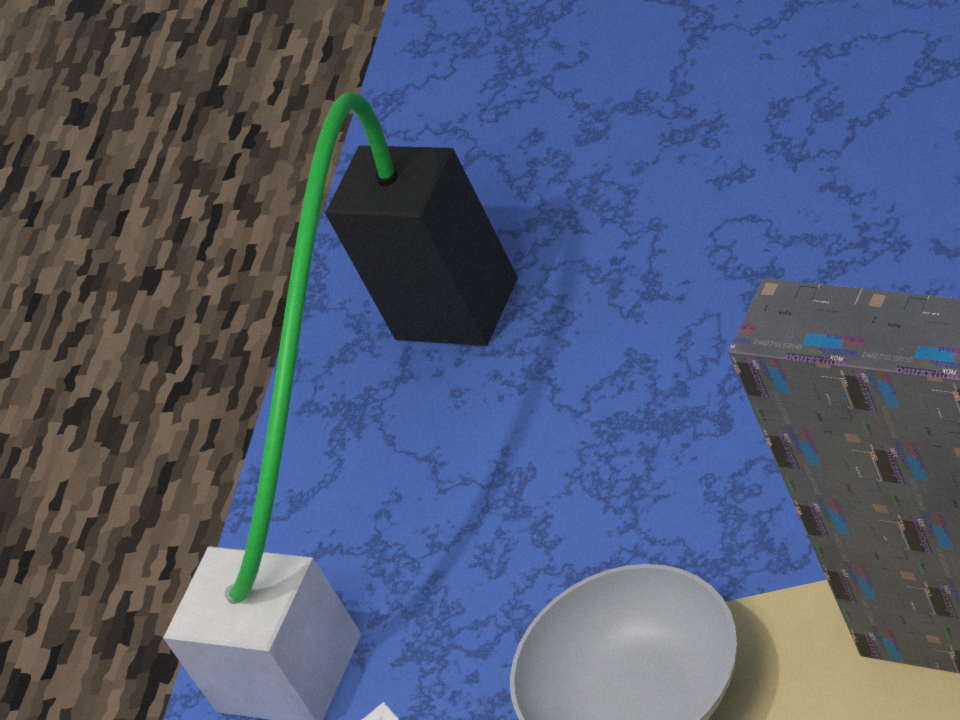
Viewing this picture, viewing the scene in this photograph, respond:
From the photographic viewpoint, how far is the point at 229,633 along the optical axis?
1873 millimetres

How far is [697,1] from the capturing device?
7.398 feet

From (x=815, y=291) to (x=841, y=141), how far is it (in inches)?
20.23

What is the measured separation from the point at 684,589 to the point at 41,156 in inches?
82.35

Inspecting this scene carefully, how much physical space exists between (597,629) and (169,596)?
1.393m

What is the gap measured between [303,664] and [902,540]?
0.422 m

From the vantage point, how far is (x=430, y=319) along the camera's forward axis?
2.087 meters

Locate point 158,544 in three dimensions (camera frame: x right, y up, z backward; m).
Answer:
(-0.353, -0.203, -3.257)

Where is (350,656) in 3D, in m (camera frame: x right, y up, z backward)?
(-0.085, -0.194, -1.942)

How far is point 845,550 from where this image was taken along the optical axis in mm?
1713

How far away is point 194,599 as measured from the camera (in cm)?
190.3

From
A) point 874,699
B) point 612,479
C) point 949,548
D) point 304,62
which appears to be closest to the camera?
point 949,548

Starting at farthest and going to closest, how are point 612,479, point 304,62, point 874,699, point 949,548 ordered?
point 304,62 > point 612,479 > point 874,699 > point 949,548

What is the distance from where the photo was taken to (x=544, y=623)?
6.108ft

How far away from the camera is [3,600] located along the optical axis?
3283mm

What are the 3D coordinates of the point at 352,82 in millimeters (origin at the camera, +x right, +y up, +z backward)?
(-158, 343, -3664)

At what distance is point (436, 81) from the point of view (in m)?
2.299

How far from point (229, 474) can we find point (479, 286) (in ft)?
4.138

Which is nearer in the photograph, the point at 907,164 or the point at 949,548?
the point at 949,548

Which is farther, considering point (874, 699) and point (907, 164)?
point (907, 164)

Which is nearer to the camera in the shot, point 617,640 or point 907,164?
point 617,640

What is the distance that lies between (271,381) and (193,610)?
288 millimetres

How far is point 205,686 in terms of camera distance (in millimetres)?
1927
